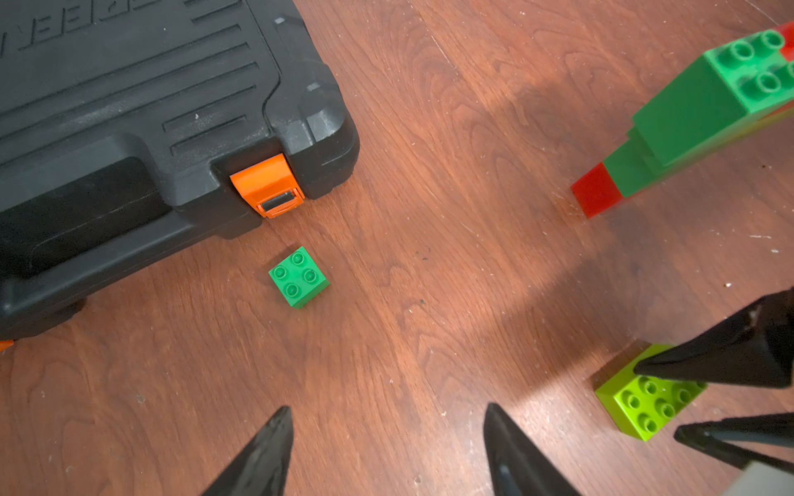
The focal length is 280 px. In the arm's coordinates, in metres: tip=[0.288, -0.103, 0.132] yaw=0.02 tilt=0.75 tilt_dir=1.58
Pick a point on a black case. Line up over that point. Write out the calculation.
Black case: at (129, 107)
Going straight down, the gripper lands at: (389, 373)
Offset right in the picture ≈ -0.164 m
Offset up in the picture ≈ 0.155 m
Picture right, in the arm's axes = (cos(yaw), sin(yaw)) = (cos(0.02), sin(0.02)) = (1.000, 0.020)
Picture up, in the arm's axes = (-sin(yaw), cos(yaw)) = (-0.020, 1.000)
Move = offset right · picture right + offset up · picture up = -0.164 · (1.000, 0.020) + 0.155 · (-0.020, 1.000) = (-0.167, 0.152) m
Target = tip + move = (0.288, -0.103) + (-0.167, 0.152) = (0.121, 0.049) m
Length of the move = √((-0.167)² + 0.152²) = 0.226 m
Lined up before the move (within 0.02 m)? 0.226 ≥ 0.02, so no
